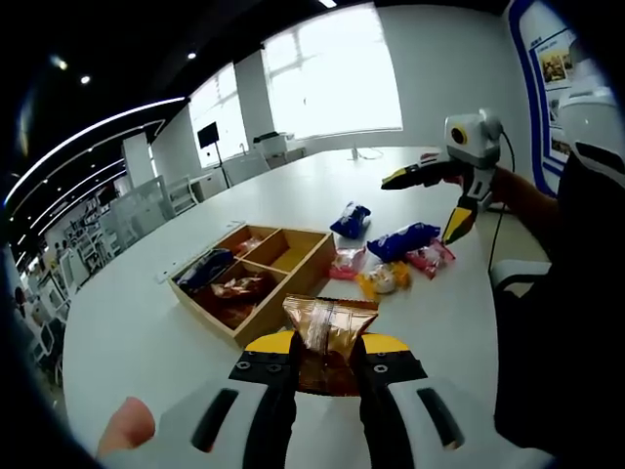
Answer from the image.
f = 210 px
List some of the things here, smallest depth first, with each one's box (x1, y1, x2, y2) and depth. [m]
- blue snack packet: [175, 248, 234, 294]; 0.255 m
- blue snack packet: [367, 223, 440, 263]; 0.272 m
- wooden compartment box: [168, 226, 335, 347]; 0.328 m
- blue snack packet: [330, 201, 371, 239]; 0.353 m
- white chair: [224, 151, 271, 186]; 1.552 m

